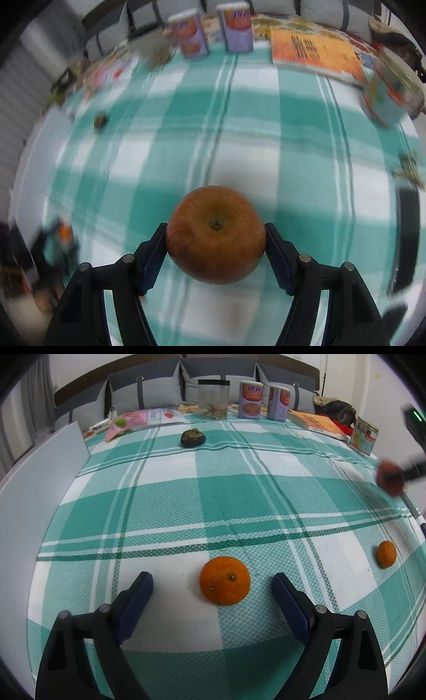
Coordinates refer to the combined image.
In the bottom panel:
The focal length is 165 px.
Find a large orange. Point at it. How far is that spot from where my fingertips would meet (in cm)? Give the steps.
Where the fingertips would meet: at (210, 573), depth ≈ 13.1 cm
Large orange: at (225, 580), depth ≈ 9.4 cm
Forward = object depth - fingertip depth = 9.4 - 13.1 = -3.7 cm
Right of the fingertips ≈ 0.9 cm
Down from the fingertips ≈ -0.5 cm
Distance = sqrt(forward^2 + right^2 + down^2) = sqrt((-3.7)^2 + 0.9^2 + (-0.5)^2) = 3.8 cm
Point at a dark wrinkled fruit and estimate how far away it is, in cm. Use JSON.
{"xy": [193, 438], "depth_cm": 23.3}
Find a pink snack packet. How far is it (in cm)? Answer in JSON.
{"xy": [138, 419], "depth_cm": 30.9}
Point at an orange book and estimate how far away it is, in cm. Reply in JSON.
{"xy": [317, 423], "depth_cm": 37.2}
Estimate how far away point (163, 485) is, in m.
0.182
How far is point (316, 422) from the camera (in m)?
0.378
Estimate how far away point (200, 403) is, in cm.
33.8
